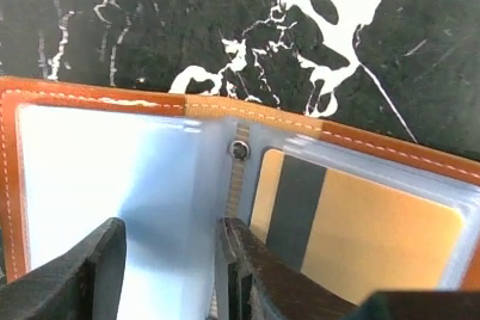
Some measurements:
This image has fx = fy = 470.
- to line up with the gold-orange credit card, should the gripper go left or right?
Options: left | right
- right
- Relative to the gripper, is the wallet on the right?
Options: No | Yes
- Yes
